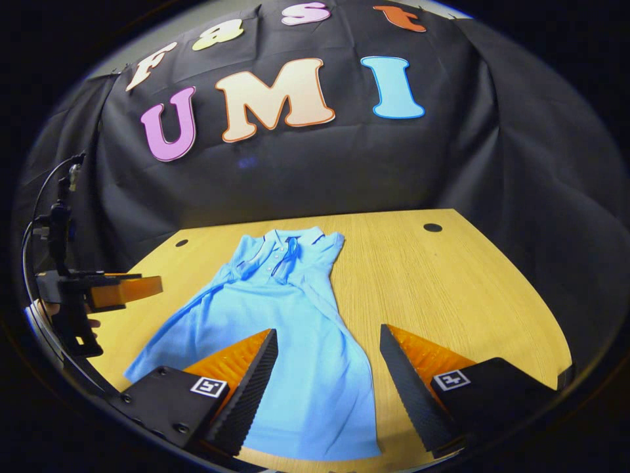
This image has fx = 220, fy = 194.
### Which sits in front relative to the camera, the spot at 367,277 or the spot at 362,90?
Of the spot at 367,277 and the spot at 362,90, the one in front from the camera's view is the spot at 367,277.

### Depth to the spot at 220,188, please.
Judging by eye, the spot at 220,188 is 65.4 centimeters from the camera.

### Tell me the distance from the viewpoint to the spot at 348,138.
The camera depth at the spot at 348,138 is 55.6 centimeters.

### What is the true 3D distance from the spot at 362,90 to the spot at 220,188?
As the crow flies, the spot at 362,90 to the spot at 220,188 is 58.7 centimeters.

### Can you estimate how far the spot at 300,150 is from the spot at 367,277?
In the real scene, the spot at 367,277 and the spot at 300,150 are separated by 45.4 centimeters, point to point.

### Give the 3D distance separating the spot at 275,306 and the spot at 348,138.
The real-world distance between the spot at 275,306 and the spot at 348,138 is approximately 54.2 centimeters.

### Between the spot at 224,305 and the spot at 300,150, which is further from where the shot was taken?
Ranking the spot at 300,150 and the spot at 224,305 by depth, the farther comes out as the spot at 300,150.

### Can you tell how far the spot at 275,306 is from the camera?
Looking through the camera, the spot at 275,306 is about 34.5 centimeters away.

